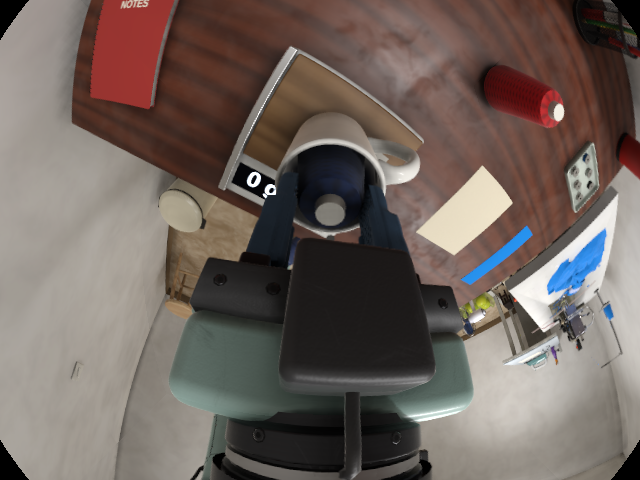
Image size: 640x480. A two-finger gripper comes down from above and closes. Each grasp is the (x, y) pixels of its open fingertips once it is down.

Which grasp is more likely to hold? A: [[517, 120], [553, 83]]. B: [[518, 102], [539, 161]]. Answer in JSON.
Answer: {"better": "A", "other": "slips"}

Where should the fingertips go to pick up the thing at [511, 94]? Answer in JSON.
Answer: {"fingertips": [[527, 129], [539, 70]]}

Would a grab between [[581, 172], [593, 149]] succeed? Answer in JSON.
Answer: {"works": true}

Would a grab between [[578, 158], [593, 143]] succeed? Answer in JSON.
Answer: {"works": false, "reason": "off_balance"}

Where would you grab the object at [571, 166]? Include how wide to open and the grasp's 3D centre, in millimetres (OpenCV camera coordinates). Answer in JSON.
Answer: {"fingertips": [[580, 164], [591, 137]], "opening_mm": 65, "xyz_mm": [505, -168, 186]}

